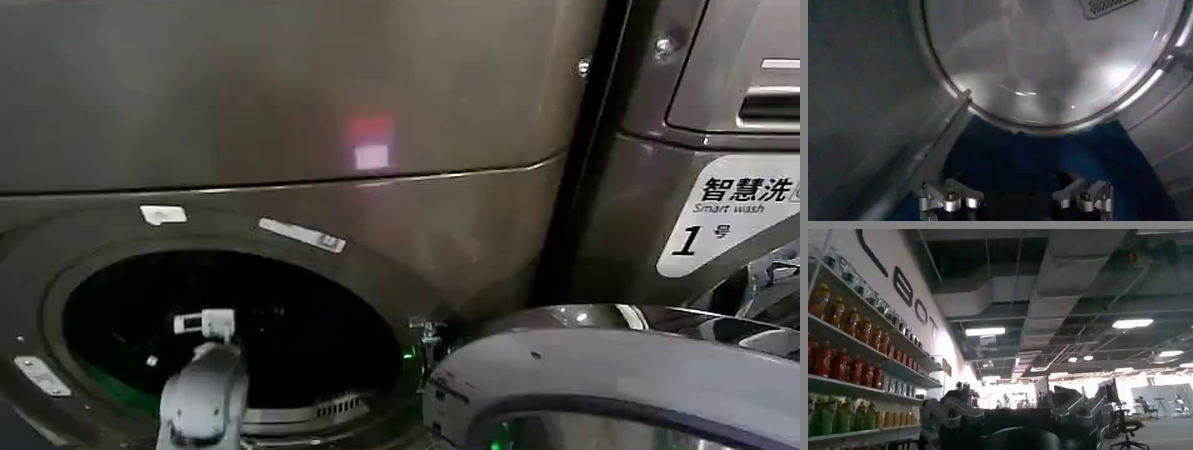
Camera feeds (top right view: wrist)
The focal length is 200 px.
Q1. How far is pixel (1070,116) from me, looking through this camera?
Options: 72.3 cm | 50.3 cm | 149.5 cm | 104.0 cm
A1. 50.3 cm

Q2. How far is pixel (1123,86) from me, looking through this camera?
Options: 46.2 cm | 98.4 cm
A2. 46.2 cm

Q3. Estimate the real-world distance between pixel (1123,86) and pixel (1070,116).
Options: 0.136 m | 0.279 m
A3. 0.136 m

